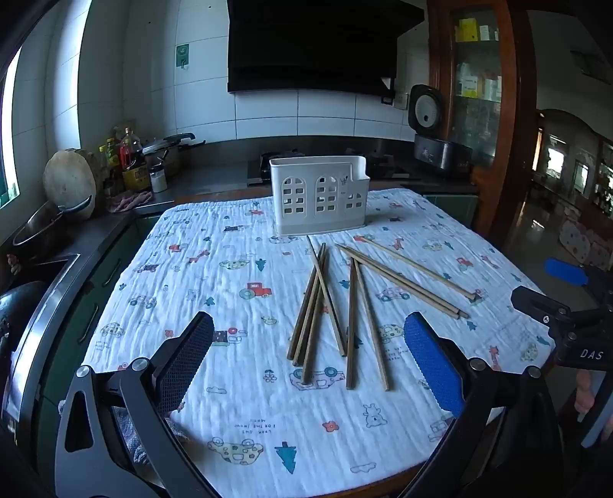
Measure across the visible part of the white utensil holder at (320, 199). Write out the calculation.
Real size ≈ 18.8 cm
Edge pixels: (272, 197), (367, 192)
Size in the image = √((367 - 272)² + (197 - 192)²) = 95 px
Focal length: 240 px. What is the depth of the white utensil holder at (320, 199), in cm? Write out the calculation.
Distance from the camera = focal length × real size / size in the image = 240 × 18.8 / 95 = 47.5 cm
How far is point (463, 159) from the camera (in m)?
0.962
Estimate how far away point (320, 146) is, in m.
1.214
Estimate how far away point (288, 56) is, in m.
0.855
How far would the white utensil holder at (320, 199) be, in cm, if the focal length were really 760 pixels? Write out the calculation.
Distance from the camera = focal length × real size / size in the image = 760 × 18.8 / 95 = 150.4 cm
